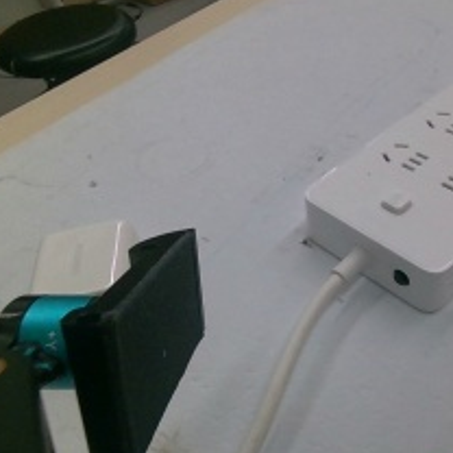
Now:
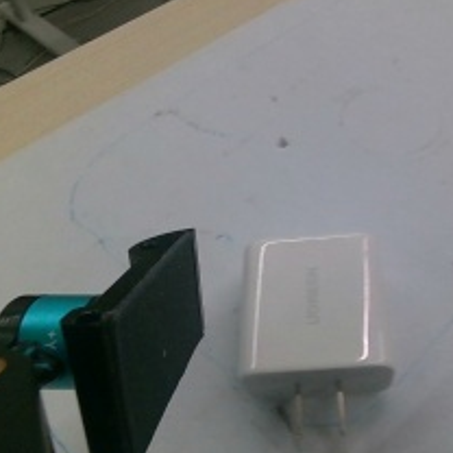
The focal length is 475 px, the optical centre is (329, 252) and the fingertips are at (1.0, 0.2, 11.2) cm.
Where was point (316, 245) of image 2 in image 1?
[85, 231]
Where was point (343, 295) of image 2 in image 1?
[97, 257]
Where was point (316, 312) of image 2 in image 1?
[77, 270]
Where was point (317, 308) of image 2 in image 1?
[78, 272]
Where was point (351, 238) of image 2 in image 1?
[111, 223]
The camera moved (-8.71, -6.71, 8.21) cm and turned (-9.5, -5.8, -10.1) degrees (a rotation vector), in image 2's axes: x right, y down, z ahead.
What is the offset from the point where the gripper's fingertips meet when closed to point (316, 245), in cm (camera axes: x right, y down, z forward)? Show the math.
Match in image 1: (85, 231)
Lens distortion: small
Corrected for the turn = (85, 231) rotated by (9.5, 5.8, 10.1) degrees = (151, 116)
Disparity in x = 151 - 316 = -165 px
Pixels from centre = 151 - 329 = -178 px
Depth = (focal length · move right - pixels from centre · move ahead) / disparity = (475 · (-8.71) - (-178) · 8.21) / (-165) = (-4137.25 - (-1461.38)) / (-165) = -2675.87 / (-165) = 16.2 cm
Right of the camera = (x - centre x) · depth / focal length = (316 - 329) · 16.2 / 475 = -0.4 cm
Down from the camera = (y - centre y) · depth / focal length = (245 - 252) · 16.2 / 475 = -0.2 cm
From the fingertips = (right, down, depth) - fingertips = (-0.4, -0.2, 16.2) - (1.0, 0.2, 11.2) = (-1.4, -0.4, 5.0) cm
Would the fingertips close on that exact spot? no
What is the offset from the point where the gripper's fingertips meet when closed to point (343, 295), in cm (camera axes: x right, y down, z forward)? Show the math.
Match in image 1: (97, 257)
Lens distortion: small
Corrected for the turn = (97, 257) rotated by (9.5, 5.8, 10.1) degrees = (160, 144)
Disparity in x = 160 - 343 = -183 px
Pixels from centre = 160 - 329 = -169 px
Depth = (focal length · move right - pixels from centre · move ahead) / disparity = (475 · (-8.71) - (-169) · 8.21) / (-183) = (-4137.25 - (-1387.49)) / (-183) = -2749.76 / (-183) = 15.0 cm
Right of the camera = (x - centre x) · depth / focal length = (343 - 329) · 15.0 / 475 = 0.4 cm
Down from the camera = (y - centre y) · depth / focal length = (295 - 252) · 15.0 / 475 = 1.4 cm
From the fingertips = (right, down, depth) - fingertips = (0.4, 1.4, 15.0) - (1.0, 0.2, 11.2) = (-0.6, 1.2, 3.8) cm
Would the fingertips close on that exact spot? no
